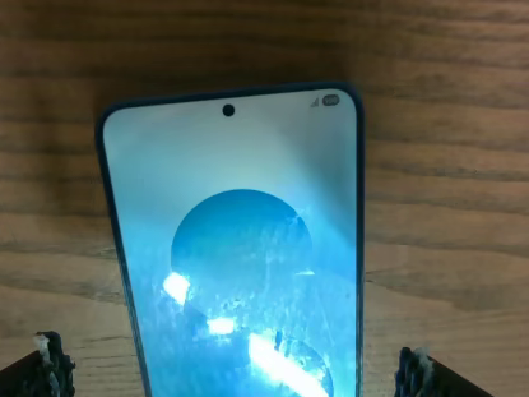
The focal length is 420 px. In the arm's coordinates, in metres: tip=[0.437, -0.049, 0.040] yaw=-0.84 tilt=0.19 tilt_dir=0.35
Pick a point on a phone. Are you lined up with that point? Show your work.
Phone: pixel (231, 166)
Where the gripper would land: (224, 304)
Error right in the image ≈ 0.002 m
Error up in the image ≈ 0.044 m
Image right, in the arm's axes = (cos(yaw), sin(yaw)) = (cos(-0.84), sin(-0.84)) = (0.667, -0.745)
Image up, in the arm's axes = (-sin(yaw), cos(yaw)) = (0.745, 0.667)
Move = error right × image right + error up × image up = 0.002 × (0.667, -0.745) + 0.044 × (0.745, 0.667) = (0.034, 0.028) m
New position = tip + move = (0.437, -0.049) + (0.034, 0.028) = (0.471, -0.021) m
Distance to move = √(0.034² + 0.028²) = 0.044 m
Lined up (within 0.02 m)? 0.044 ≥ 0.02, so no
